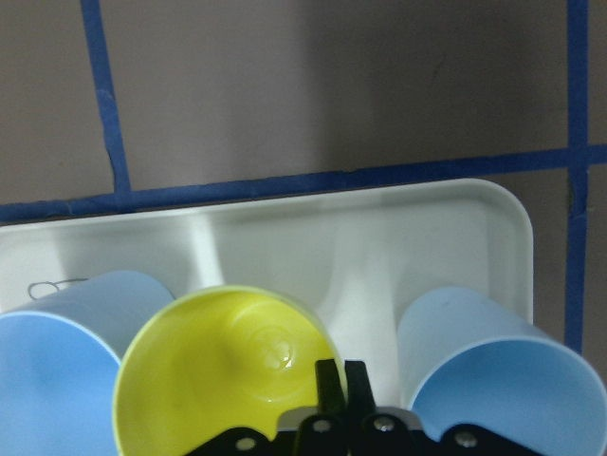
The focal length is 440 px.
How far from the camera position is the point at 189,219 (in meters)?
0.235

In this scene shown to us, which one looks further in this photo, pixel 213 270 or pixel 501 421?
pixel 213 270

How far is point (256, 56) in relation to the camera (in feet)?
0.721

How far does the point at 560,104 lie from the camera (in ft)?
0.721

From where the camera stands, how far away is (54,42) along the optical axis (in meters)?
0.222

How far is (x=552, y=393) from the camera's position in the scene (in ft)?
0.603

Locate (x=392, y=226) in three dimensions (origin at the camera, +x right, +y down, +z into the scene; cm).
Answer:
(4.5, -0.2, 23.2)

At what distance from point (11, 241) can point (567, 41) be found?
0.307 m

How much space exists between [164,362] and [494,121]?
0.632 ft

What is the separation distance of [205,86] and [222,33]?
0.089 feet

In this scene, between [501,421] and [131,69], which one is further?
[131,69]

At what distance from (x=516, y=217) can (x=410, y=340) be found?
85 millimetres

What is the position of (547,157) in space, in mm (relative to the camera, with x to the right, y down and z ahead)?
(124, -37, 226)

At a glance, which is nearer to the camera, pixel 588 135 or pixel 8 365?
pixel 8 365

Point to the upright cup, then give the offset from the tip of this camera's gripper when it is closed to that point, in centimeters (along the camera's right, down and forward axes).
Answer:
(219, 371), offset (-5.3, 0.8, 4.4)

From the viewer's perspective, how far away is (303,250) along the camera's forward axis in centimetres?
23.6

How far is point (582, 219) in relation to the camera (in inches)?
9.13

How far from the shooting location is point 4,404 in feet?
0.597
